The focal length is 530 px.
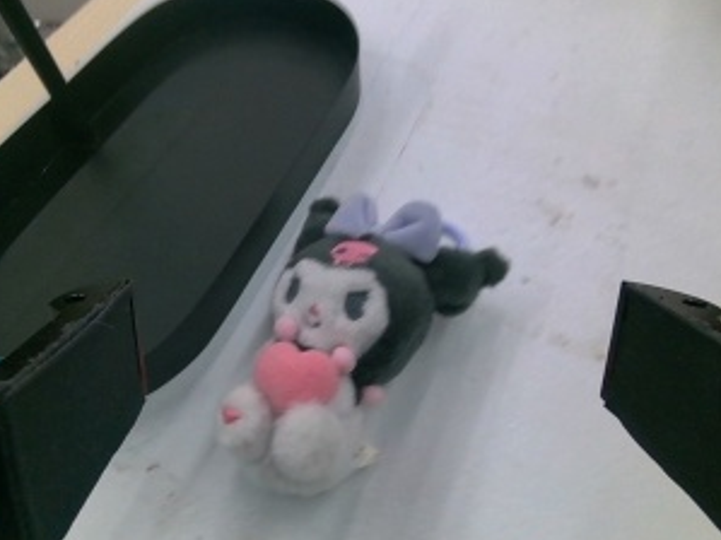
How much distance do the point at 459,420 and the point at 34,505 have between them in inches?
7.25

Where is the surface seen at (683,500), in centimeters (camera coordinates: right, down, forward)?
(12.1, 8.7, 20.4)

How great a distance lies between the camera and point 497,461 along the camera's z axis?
211mm

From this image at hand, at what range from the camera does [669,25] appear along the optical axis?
351 mm

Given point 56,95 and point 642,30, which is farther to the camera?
point 642,30

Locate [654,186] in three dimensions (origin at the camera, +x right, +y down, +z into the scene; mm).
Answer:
(152, -43, 282)

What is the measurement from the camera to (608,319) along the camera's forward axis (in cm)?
24.3

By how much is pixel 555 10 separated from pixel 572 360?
0.828 feet

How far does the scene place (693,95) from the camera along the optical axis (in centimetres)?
31.7

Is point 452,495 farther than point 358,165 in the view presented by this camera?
No

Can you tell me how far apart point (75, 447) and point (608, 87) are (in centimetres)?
34.2

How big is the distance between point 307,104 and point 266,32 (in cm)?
7.9

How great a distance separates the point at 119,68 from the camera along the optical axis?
0.320 meters

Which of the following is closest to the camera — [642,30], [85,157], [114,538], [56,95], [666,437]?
[666,437]

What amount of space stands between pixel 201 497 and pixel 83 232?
0.157 m

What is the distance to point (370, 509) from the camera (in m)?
0.202

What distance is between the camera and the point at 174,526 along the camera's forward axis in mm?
199

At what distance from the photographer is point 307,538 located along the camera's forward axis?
0.646ft

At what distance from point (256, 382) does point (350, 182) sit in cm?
14.2

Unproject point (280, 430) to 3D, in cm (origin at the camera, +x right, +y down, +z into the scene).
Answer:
(-2.6, 5.2, 16.7)

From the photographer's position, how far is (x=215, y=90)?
32.8 centimetres

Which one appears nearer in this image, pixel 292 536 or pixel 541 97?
pixel 292 536

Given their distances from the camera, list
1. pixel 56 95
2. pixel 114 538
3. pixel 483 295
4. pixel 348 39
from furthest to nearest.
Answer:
pixel 348 39 > pixel 56 95 > pixel 483 295 > pixel 114 538
